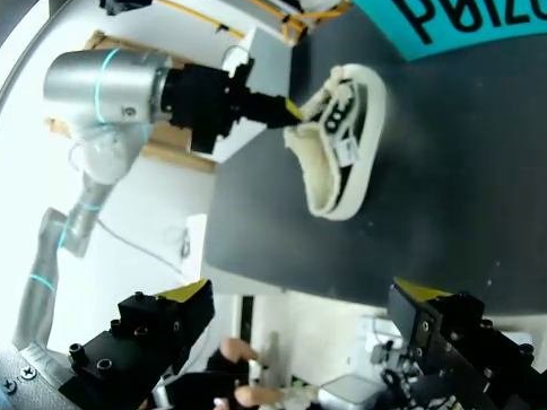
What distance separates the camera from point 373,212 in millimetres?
309

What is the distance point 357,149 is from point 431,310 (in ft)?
0.889

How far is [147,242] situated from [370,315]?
1.384 meters

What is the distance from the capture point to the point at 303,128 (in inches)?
13.30

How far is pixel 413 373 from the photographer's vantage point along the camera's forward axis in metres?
0.635

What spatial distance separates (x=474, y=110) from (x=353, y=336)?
46.61 inches

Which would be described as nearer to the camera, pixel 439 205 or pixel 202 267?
pixel 439 205

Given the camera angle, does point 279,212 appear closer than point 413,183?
No

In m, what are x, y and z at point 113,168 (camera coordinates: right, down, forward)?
(-0.206, -0.044, 0.254)

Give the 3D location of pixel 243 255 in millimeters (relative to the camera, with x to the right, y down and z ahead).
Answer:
(-76, 125, 583)

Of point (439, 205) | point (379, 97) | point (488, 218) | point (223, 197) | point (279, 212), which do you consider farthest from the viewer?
point (223, 197)

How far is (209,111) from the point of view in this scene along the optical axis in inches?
9.35

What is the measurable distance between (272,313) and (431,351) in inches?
68.44

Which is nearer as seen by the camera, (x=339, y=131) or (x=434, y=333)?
(x=434, y=333)

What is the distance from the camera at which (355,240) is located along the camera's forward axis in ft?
1.066

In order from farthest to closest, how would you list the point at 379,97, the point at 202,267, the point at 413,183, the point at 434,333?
the point at 202,267 → the point at 379,97 → the point at 413,183 → the point at 434,333

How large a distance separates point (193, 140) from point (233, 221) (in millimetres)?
441

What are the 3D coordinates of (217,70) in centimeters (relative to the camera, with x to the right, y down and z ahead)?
(-7.4, -16.5, 25.9)

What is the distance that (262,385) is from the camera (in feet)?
4.941

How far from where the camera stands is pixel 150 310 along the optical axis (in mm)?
69

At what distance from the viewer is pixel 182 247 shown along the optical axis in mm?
1563

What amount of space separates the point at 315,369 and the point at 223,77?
1.522m

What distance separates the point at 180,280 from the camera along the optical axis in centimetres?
153.6
